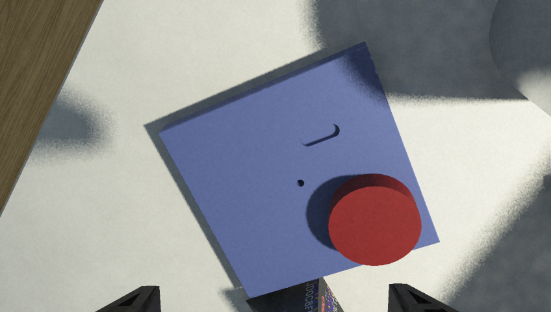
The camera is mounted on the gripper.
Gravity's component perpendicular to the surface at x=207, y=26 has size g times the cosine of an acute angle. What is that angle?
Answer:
0°
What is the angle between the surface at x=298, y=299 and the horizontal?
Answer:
90°
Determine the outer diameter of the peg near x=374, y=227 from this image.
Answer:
0.05 m
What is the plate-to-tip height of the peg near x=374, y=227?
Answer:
0.02 m
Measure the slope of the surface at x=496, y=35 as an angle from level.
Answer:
88°
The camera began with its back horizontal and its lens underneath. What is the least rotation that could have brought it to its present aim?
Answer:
23°
